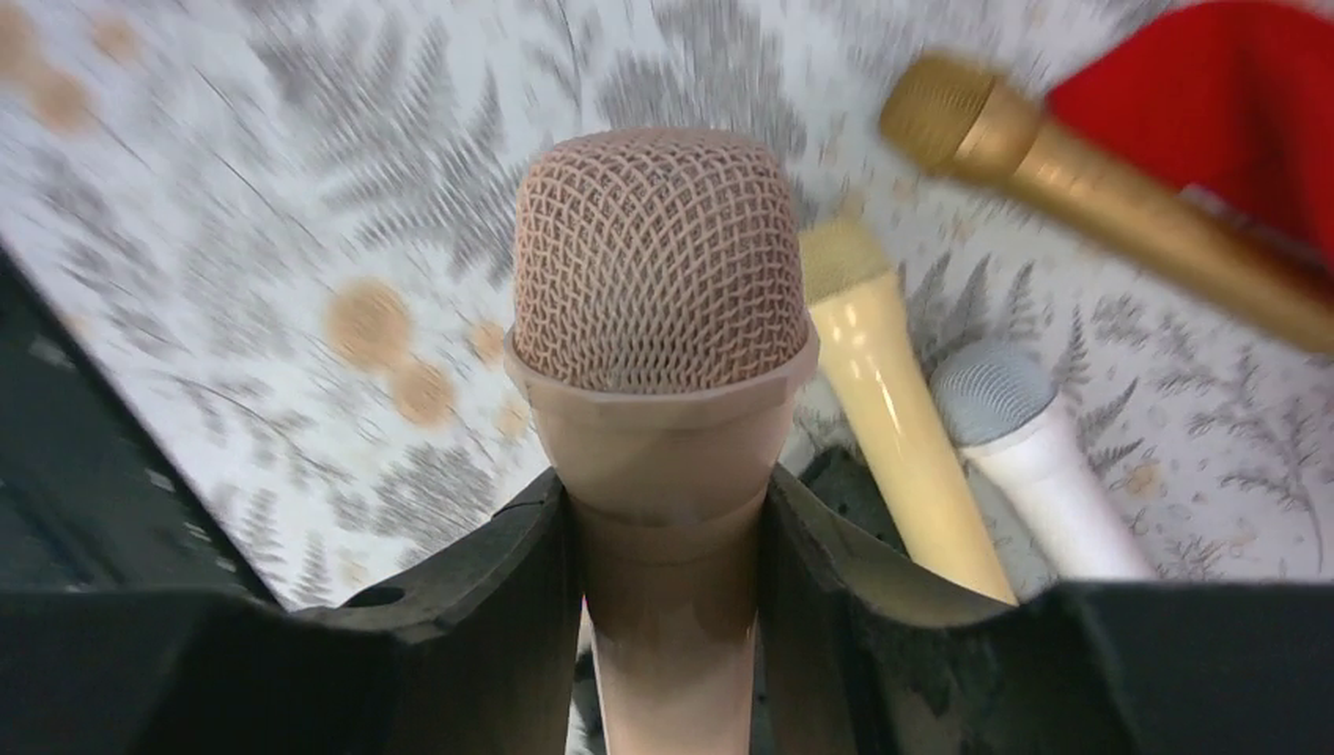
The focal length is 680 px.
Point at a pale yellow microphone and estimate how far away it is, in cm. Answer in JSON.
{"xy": [869, 360], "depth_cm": 26.4}
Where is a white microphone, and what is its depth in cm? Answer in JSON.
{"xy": [998, 397], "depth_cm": 26.4}
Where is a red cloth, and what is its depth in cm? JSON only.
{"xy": [1202, 101], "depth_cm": 28.8}
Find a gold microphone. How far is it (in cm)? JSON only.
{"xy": [969, 129], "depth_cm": 25.8}
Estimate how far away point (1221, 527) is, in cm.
30.8
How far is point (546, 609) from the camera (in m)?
0.098
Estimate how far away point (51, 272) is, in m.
0.313
